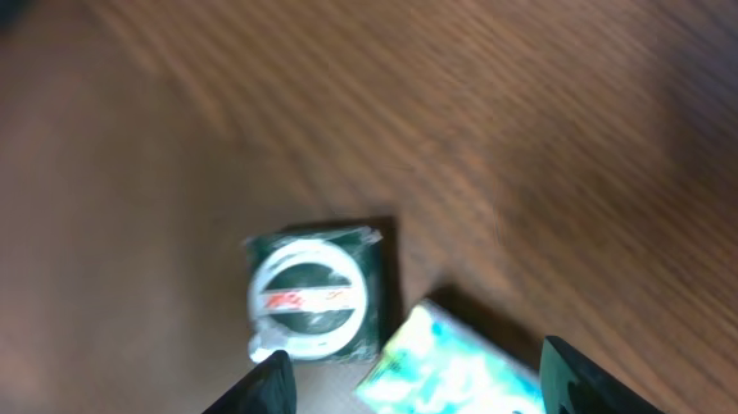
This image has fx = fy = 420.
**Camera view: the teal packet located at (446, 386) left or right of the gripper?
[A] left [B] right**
B

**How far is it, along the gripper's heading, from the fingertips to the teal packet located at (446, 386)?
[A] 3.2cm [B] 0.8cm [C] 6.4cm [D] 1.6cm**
C

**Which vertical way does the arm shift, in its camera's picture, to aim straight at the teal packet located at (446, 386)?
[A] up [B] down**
B

